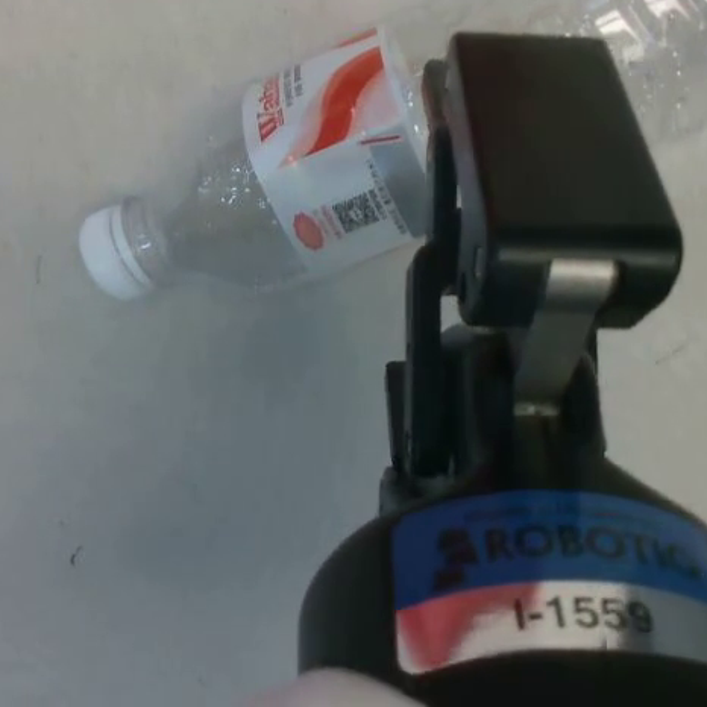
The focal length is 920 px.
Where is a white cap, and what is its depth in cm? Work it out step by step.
Location: (109, 260)
Edge pixels: (95, 213), (129, 299)
Apparent size = √((129 - 95)² + (299 - 213)²) = 92 px
Real size ≈ 3.1 cm
Distance from the camera = focal length × real size / apparent size = 920 × 3.1 / 92 = 31.0 cm
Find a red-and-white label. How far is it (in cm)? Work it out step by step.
Location: (325, 131)
Edge pixels: (306, 61), (364, 259)
Apparent size = √((364 - 306)² + (259 - 61)²) = 206 px
Real size ≈ 6.2 cm
Distance from the camera = focal length × real size / apparent size = 920 × 6.2 / 206 = 27.7 cm
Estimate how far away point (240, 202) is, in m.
0.278
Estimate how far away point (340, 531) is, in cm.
46.1
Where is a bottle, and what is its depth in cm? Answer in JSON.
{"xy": [308, 190], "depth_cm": 27.0}
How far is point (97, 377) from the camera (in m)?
0.394
